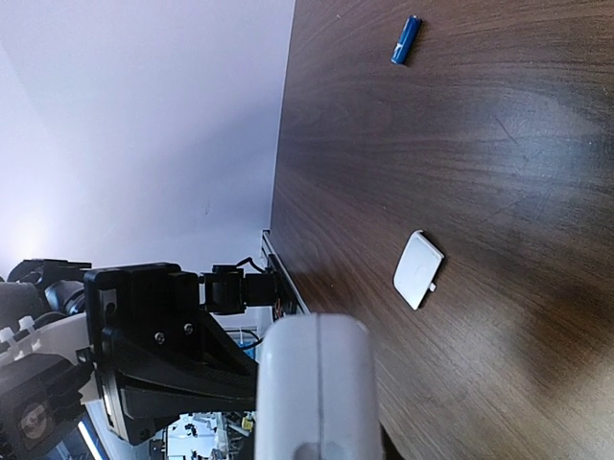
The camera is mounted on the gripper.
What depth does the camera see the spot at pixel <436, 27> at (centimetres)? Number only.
19.5
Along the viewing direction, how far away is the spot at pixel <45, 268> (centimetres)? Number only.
20.7
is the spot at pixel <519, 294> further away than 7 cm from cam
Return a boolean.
True
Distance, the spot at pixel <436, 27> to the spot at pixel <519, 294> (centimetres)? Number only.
19.0
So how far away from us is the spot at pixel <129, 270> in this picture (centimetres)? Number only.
15.8
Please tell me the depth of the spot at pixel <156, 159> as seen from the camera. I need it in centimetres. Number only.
64.5
